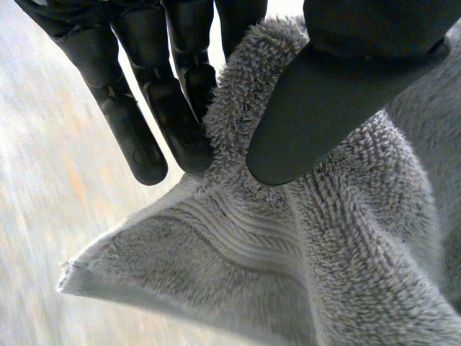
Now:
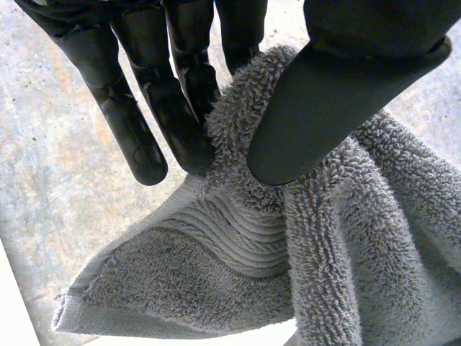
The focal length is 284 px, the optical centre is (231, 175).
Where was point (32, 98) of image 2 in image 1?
[47, 219]
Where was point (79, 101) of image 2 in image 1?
[97, 215]
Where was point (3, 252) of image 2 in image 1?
out of view
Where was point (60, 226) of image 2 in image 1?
out of view
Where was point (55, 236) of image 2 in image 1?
out of view
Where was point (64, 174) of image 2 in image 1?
[81, 304]
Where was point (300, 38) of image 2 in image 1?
hidden
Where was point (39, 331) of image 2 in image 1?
out of view
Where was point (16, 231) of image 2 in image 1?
out of view
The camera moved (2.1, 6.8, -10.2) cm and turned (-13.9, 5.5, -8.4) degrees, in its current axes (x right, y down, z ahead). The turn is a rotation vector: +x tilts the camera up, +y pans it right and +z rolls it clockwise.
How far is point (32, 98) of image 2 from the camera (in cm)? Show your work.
In image 1: (47, 219)
Lens distortion: small
Corrected for the turn = (47, 219) rotated by (13.9, -5.5, 8.4) degrees = (5, 119)
Disparity in x = 5 - 32 = -27 px
Pixels from centre = 5 - 231 = -226 px
Depth = (focal length * move right - pixels from centre * move ahead) / disparity = (284 * 2.1 - (-226) * (-10.2)) / (-27) = (596.4 - 2305.2) / (-27) = -1708.8 / (-27) = 63.3 cm
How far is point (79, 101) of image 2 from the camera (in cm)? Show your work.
In image 1: (97, 215)
Lens distortion: small
Corrected for the turn = (97, 215) rotated by (13.9, -5.5, 8.4) degrees = (62, 123)
Disparity in y = 123 - 101 = 22 px
Pixels from centre = 123 - 175 = -52 px
Depth = (focal length * move down - pixels from centre * move ahead) / disparity = (284 * 6.8 - (-52) * (-10.2)) / 22 = (1931.2 - 530.4) / 22 = 1400.8 / 22 = 63.7 cm
